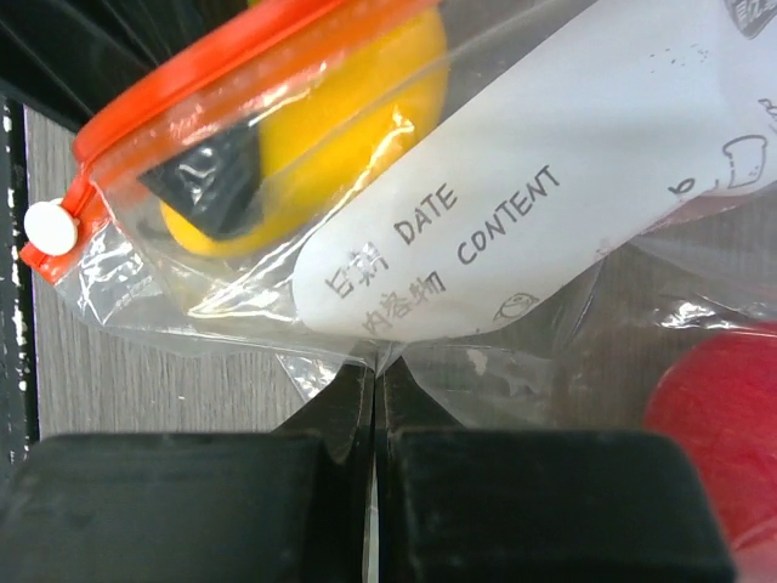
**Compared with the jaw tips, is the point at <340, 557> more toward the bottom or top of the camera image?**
bottom

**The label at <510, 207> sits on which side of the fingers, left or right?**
right

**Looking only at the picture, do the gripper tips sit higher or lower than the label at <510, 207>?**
lower

